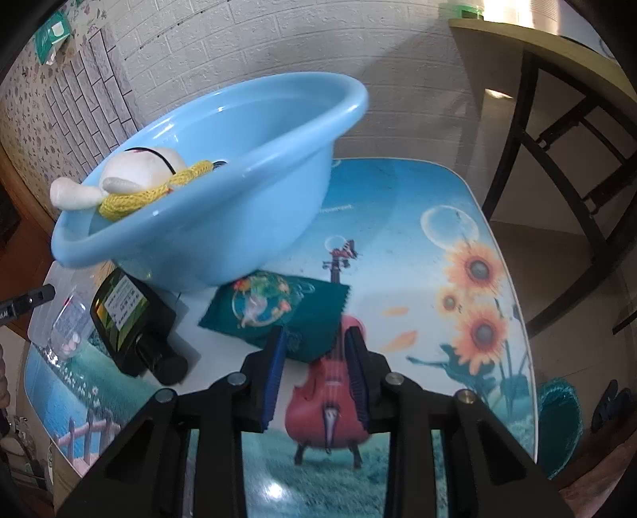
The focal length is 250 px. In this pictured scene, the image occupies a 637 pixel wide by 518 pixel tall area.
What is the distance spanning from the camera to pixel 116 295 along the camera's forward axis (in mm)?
145

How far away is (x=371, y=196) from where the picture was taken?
19.8 cm

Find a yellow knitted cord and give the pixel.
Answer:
(131,203)

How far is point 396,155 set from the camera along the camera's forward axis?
0.620 m

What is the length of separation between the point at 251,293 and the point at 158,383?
91 millimetres

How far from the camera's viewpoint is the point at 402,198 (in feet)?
0.631

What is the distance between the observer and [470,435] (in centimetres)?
4.7

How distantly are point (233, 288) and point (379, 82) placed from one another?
0.586 metres

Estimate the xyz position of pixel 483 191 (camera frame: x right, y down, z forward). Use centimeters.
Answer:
(55.5, -25.3, 64.7)

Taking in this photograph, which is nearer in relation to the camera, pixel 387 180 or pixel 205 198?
pixel 205 198

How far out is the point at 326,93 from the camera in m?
0.161

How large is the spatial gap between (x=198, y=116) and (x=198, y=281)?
21.1 cm

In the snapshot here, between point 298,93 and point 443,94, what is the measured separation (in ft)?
1.612

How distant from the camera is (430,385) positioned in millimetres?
108

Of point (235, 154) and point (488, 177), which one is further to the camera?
point (488, 177)

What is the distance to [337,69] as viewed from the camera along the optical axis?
0.440 m

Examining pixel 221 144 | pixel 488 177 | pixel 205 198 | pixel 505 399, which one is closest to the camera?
pixel 205 198

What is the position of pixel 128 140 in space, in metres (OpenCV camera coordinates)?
(-0.206, -0.140, 0.182)
